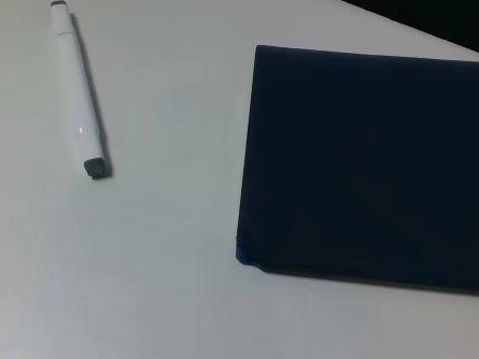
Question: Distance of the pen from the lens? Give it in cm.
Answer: 42.9

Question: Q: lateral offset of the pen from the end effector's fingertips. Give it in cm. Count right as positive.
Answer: -7.9

